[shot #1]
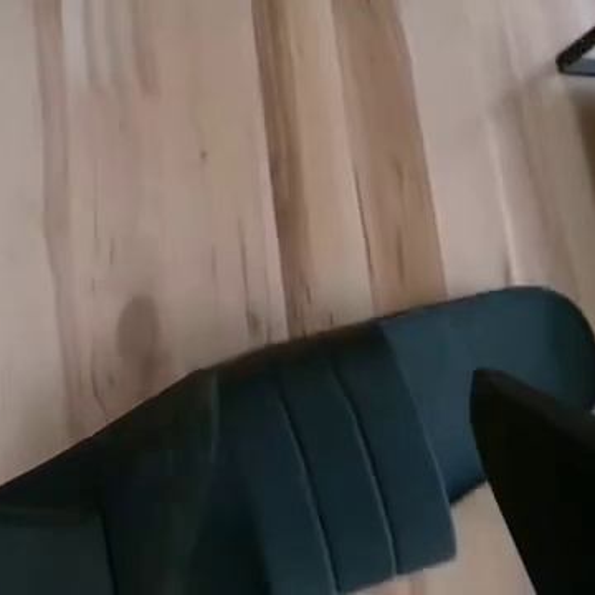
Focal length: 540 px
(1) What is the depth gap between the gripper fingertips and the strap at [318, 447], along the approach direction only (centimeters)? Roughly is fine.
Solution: 7 cm from the fingertips.
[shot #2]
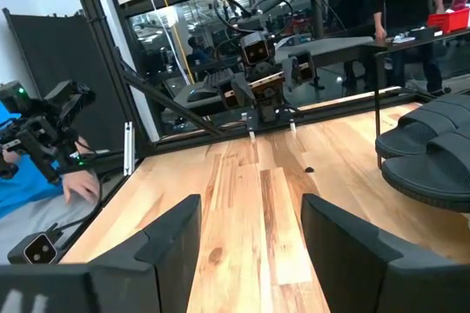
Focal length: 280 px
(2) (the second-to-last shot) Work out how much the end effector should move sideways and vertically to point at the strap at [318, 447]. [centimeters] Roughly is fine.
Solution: Jog 0 cm left and 6 cm down.
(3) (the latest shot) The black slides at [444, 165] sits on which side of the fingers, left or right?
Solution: For the black slides at [444, 165], it's right.
